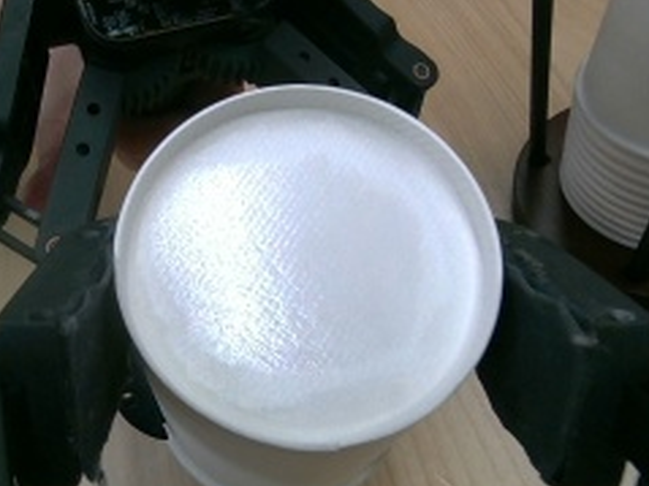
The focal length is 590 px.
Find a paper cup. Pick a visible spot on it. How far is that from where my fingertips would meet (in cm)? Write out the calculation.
Where the fingertips would meet: pixel (295, 262), depth ≈ 11.2 cm
Paper cup: pixel (308, 253), depth ≈ 8.6 cm
Ahead = object depth - fingertip depth = 8.6 - 11.2 = -2.6 cm
Right of the fingertips ≈ 0.0 cm
Down from the fingertips ≈ -0.3 cm
Straight-line distance = √(ahead² + right² + down²) = √((-2.6)² + 0.0² + (-0.3)²) = 2.6 cm
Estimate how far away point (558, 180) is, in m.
0.246
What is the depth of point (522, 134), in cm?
28.1
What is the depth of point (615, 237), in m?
0.221
